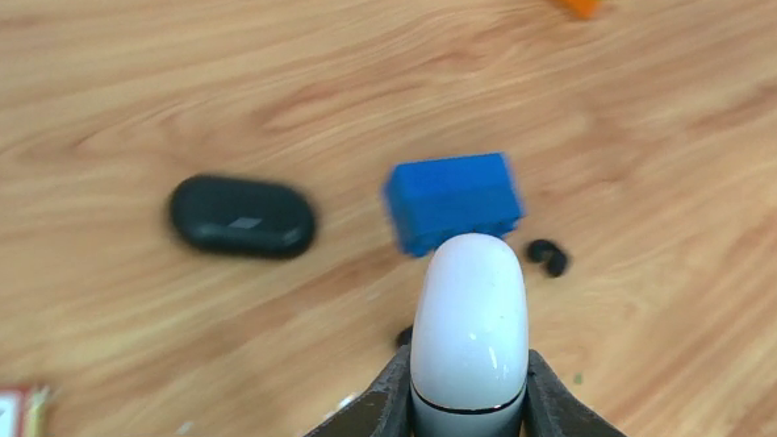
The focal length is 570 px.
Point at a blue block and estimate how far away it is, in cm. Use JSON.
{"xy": [451, 199], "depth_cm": 29.2}
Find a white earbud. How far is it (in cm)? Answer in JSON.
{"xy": [471, 315], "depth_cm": 11.0}
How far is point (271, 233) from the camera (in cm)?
26.2
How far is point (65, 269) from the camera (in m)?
0.244
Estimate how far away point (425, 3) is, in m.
0.363
